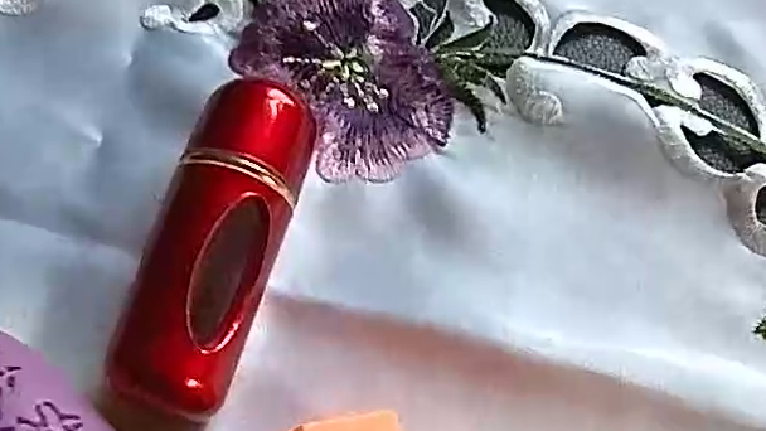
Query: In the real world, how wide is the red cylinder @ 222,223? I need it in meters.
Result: About 0.025 meters.
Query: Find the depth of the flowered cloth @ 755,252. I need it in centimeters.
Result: About 16.9 centimeters.
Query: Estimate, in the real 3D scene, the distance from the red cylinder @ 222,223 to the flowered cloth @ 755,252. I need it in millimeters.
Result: About 126 millimeters.
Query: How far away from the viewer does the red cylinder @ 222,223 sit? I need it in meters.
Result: About 0.150 meters.
